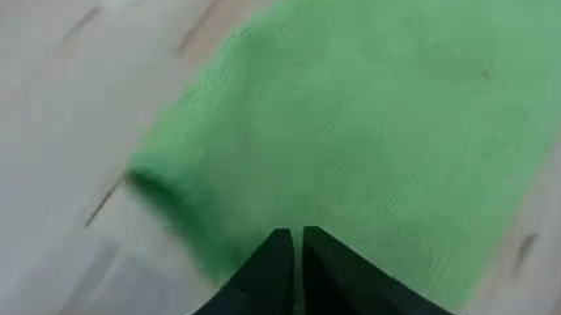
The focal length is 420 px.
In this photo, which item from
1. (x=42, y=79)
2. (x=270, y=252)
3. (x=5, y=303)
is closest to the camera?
(x=270, y=252)

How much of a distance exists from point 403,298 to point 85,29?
133mm

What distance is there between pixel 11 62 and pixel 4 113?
0.73 inches

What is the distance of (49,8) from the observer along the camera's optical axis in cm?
14.4

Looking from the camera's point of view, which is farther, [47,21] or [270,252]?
[47,21]

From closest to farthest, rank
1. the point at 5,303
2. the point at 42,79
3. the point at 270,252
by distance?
the point at 270,252
the point at 5,303
the point at 42,79

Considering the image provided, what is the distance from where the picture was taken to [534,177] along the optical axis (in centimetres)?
14.9

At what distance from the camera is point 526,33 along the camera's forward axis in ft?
0.508

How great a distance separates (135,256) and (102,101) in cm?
5.2

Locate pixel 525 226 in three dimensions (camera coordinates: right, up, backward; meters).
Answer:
(0.081, -0.023, -0.144)

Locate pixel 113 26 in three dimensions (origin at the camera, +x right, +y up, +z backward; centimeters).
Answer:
(-5.8, 4.5, -14.5)

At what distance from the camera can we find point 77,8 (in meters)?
0.145

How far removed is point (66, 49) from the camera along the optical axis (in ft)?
0.457

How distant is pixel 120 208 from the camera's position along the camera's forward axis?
0.408 ft

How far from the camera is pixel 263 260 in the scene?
0.271 feet

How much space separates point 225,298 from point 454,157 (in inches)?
3.45

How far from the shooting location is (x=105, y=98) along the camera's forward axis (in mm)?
136

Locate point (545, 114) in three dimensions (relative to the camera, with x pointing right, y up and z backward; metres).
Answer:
(0.089, 0.014, -0.147)

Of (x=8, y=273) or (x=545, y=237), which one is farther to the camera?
(x=545, y=237)

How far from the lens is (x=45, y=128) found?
129 mm

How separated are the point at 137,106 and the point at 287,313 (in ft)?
0.303

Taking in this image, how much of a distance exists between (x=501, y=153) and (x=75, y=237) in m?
0.130
